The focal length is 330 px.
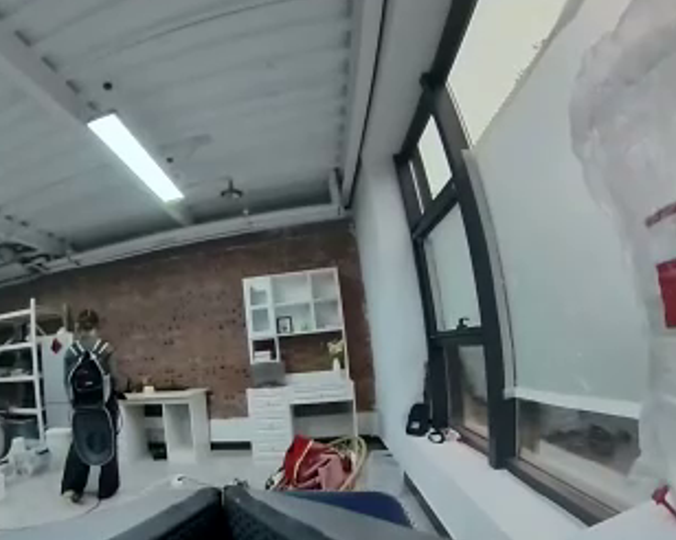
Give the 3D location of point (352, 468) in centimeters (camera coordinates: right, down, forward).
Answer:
(8.8, 71.6, 112.3)

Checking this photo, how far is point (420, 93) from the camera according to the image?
2342mm

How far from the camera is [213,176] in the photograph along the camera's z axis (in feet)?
10.680

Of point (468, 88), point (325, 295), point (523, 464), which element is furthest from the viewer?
point (325, 295)

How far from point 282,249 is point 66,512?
3.419 metres

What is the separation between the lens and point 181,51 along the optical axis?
1774 millimetres

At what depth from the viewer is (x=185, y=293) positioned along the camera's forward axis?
12.130ft

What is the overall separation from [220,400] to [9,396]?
2.866 metres

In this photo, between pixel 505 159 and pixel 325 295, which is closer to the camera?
pixel 505 159

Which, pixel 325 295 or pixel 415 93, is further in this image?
pixel 325 295

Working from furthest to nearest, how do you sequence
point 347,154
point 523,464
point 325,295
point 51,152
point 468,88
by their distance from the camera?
point 325,295 → point 347,154 → point 51,152 → point 468,88 → point 523,464

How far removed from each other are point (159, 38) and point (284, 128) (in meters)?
1.332

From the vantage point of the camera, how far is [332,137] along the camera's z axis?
3.135m

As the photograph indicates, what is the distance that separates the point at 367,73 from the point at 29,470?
4541mm

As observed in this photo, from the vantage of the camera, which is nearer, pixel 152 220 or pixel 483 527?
pixel 483 527

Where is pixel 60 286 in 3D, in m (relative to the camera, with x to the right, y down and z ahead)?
(-3.744, 0.104, 3.526)

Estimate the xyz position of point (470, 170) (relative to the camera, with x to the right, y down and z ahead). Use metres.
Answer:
(0.754, -0.559, 1.936)

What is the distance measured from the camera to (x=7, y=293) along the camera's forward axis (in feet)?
11.140

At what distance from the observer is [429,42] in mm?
1888

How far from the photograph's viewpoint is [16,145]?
182.0cm

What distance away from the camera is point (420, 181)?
2889mm

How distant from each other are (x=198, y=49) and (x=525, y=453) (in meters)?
2.908

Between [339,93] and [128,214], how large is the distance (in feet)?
8.778
